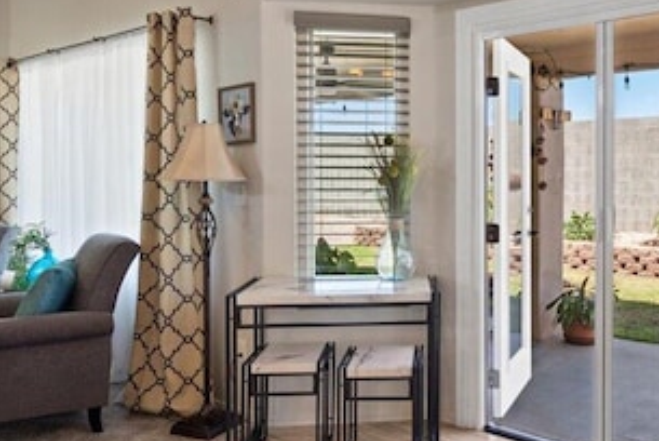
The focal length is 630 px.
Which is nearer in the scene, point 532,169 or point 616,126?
point 616,126

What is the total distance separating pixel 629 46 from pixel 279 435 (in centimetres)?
250

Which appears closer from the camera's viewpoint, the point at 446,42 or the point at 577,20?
the point at 577,20

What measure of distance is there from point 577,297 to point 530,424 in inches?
26.6

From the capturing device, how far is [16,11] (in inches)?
217

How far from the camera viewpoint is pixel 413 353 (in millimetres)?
2911

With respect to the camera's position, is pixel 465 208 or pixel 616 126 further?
pixel 465 208

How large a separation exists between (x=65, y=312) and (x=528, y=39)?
267 cm

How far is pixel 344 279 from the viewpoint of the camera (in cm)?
329

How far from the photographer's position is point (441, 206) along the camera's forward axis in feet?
10.5

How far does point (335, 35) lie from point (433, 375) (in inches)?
69.0

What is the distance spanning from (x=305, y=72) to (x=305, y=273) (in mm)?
1035

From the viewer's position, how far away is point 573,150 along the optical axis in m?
2.80

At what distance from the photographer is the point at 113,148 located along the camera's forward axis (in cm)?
441

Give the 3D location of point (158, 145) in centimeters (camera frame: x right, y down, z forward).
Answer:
(-89, -42, 371)

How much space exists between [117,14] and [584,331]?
3.52 metres

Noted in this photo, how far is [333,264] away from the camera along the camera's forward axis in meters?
3.42

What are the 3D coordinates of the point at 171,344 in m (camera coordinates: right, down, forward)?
(-0.79, 0.65, 3.69)

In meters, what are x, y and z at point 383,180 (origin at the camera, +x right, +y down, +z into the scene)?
(0.28, -0.20, 3.09)

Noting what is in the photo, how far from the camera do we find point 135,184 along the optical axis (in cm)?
432

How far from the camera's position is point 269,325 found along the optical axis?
10.9 ft
